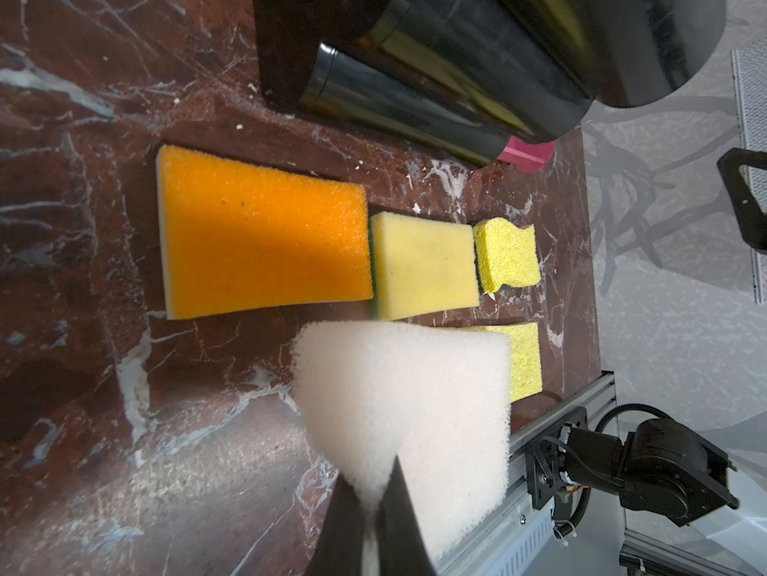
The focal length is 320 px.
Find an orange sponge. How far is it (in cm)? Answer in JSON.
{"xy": [263, 233], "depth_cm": 16.4}
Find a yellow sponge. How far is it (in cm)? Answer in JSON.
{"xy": [506, 245], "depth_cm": 33.8}
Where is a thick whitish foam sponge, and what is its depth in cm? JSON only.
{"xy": [420, 418], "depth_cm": 9.9}
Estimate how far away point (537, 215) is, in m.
0.455
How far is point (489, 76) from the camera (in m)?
0.169
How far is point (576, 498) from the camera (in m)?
0.464
